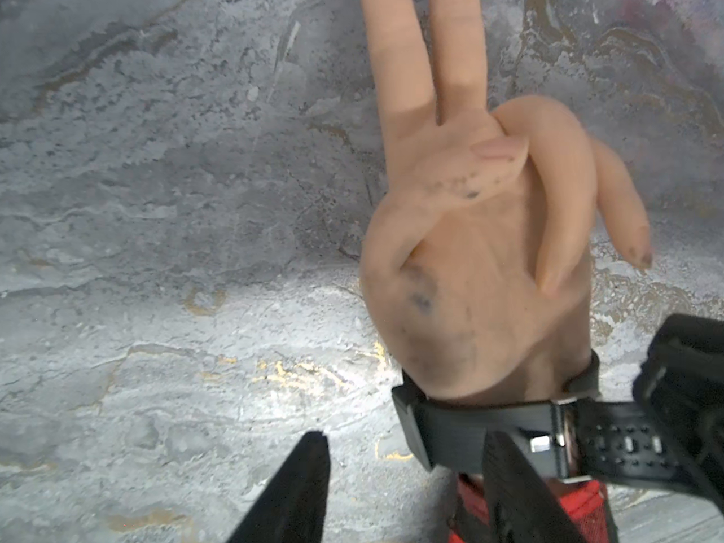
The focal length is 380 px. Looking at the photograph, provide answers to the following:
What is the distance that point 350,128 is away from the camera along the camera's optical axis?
0.150m

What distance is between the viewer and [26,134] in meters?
0.143

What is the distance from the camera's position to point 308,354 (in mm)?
168

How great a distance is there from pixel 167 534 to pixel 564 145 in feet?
0.689

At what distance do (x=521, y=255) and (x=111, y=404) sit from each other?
0.539ft

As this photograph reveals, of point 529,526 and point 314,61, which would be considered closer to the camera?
point 529,526

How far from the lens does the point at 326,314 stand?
0.165 m

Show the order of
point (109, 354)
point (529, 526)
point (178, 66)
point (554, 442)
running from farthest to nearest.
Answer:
1. point (109, 354)
2. point (178, 66)
3. point (554, 442)
4. point (529, 526)

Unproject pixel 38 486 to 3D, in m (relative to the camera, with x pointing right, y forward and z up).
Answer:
(-0.124, 0.170, -0.077)

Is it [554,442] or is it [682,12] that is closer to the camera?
[554,442]

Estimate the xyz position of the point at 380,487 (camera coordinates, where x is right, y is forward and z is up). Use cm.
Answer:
(1.0, 18.4, -9.4)

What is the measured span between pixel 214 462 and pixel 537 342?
141 millimetres

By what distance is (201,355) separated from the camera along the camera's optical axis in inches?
6.47

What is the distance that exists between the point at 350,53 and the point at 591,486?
6.59 inches

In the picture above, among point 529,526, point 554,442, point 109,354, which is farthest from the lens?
point 109,354

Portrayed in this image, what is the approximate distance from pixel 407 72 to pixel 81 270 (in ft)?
0.451

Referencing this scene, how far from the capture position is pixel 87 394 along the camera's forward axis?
164mm

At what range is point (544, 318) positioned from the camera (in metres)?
0.115

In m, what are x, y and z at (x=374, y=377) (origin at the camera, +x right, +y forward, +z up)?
(0.007, 0.173, -0.043)

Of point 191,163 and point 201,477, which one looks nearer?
point 191,163

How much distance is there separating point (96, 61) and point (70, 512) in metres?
0.163

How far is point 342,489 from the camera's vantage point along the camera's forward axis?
0.600 feet

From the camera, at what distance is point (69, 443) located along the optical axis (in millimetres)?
168
